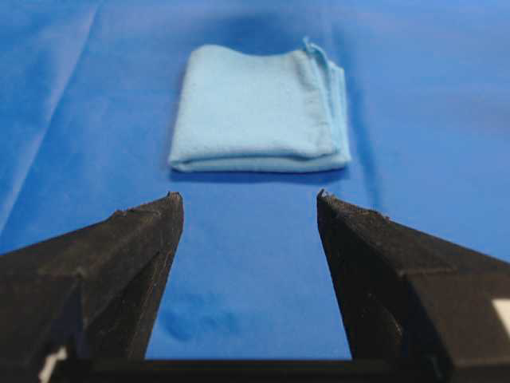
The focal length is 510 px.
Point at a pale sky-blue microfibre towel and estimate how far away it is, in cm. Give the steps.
Pixel: (256, 113)
Edges: (177, 113), (345, 103)
Size in the image = √((345 − 177)² + (113 − 103)²) = 168 px
Physical size ≈ 15.3 cm
Depth = focal length × physical size / size in the image = 510 × 15.3 / 168 = 46.4 cm
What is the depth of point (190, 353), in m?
0.31
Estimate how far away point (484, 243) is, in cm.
35.6
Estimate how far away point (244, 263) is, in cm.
35.4
